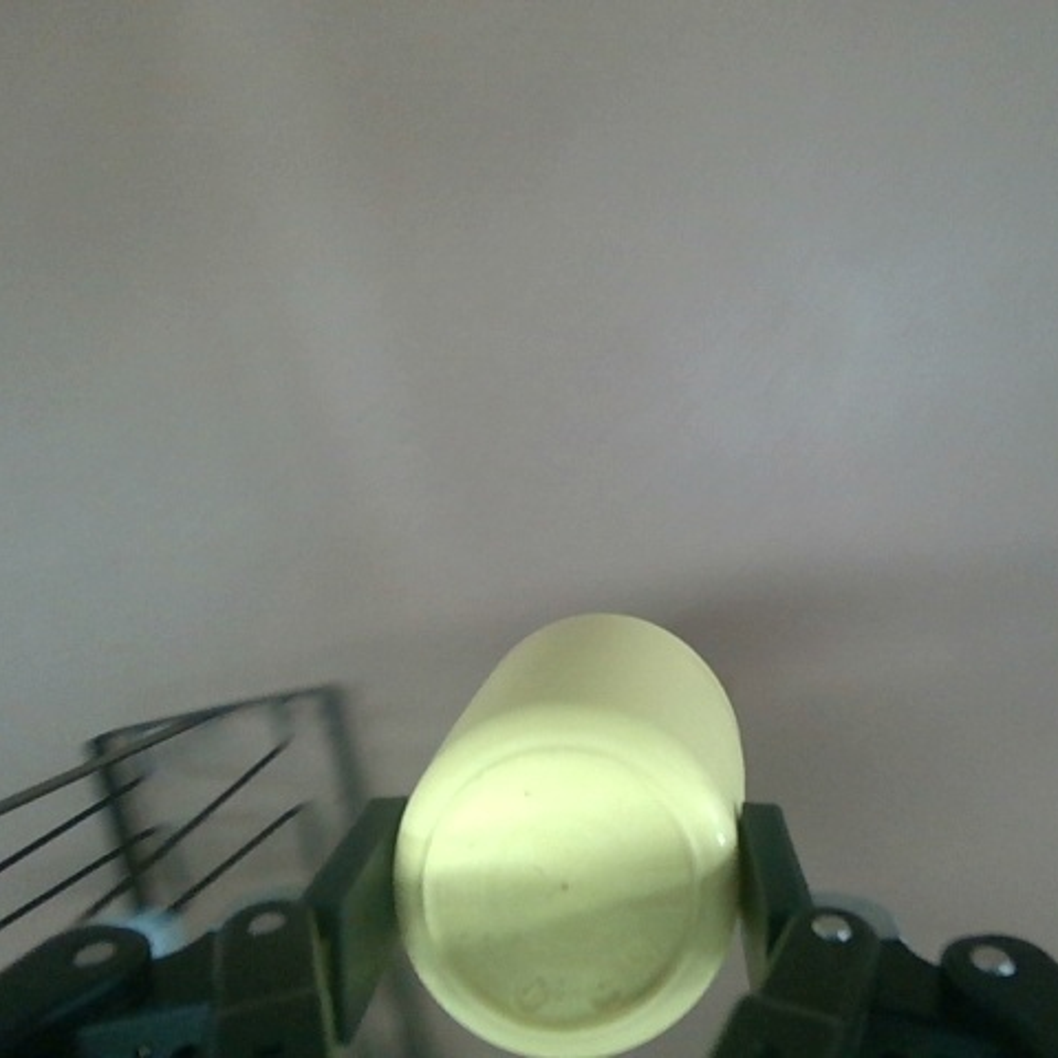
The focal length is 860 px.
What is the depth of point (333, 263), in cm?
39.3
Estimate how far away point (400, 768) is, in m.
0.406
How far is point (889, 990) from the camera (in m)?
0.107
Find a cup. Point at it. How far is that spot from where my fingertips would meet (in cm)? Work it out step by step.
Where the fingertips would meet: at (579, 842), depth ≈ 16.4 cm
Cup: at (569, 827), depth ≈ 13.0 cm
Forward = object depth − fingertip depth = 13.0 − 16.4 = -3.4 cm
Right of the fingertips ≈ 0.1 cm
Down from the fingertips ≈ -1.5 cm
Straight-line distance = √(forward² + right² + down²) = √((-3.4)² + 0.1² + (-1.5)²) = 3.7 cm
